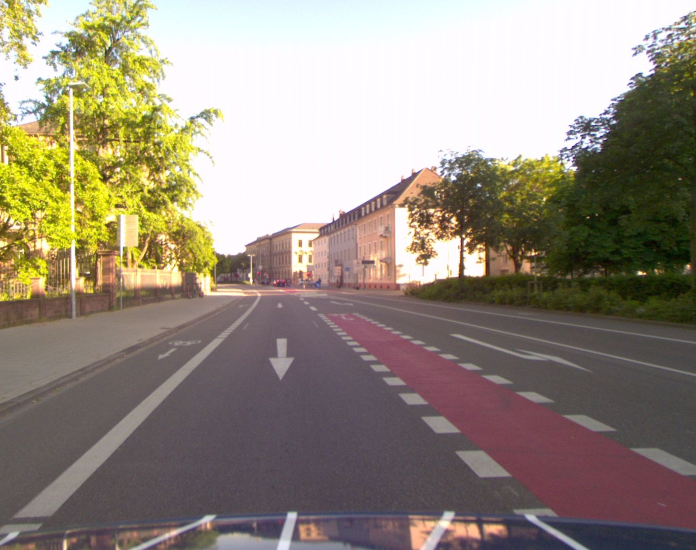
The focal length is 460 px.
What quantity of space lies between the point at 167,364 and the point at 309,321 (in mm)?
8801

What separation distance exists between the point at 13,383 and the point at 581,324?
1687cm

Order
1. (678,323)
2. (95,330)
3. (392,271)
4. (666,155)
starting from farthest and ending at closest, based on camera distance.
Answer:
1. (392,271)
2. (666,155)
3. (678,323)
4. (95,330)

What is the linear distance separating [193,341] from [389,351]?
540 centimetres

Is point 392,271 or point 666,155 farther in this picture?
point 392,271

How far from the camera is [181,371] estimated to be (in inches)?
318

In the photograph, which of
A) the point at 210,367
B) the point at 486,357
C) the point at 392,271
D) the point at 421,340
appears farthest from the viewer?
the point at 392,271

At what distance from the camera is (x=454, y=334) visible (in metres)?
13.4

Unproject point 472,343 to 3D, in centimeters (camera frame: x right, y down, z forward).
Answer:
(285, 164, 1150)

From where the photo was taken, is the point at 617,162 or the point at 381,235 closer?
the point at 617,162

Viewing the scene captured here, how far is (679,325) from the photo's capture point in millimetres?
16100

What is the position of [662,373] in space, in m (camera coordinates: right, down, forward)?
(5.09, 1.63, 8.36)

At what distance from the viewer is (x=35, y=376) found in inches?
281

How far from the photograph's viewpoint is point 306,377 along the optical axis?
7.59 m

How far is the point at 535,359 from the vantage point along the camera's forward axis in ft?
31.2

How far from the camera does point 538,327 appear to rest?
15530 millimetres

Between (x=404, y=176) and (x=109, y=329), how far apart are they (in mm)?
65033

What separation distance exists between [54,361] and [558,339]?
11.8 meters

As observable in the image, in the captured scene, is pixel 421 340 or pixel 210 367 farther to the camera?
pixel 421 340

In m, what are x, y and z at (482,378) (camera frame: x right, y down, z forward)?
(2.06, 1.66, 7.71)

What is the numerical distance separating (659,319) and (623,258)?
13199 mm

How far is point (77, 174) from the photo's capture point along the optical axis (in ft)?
53.7

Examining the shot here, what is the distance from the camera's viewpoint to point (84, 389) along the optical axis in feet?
22.0
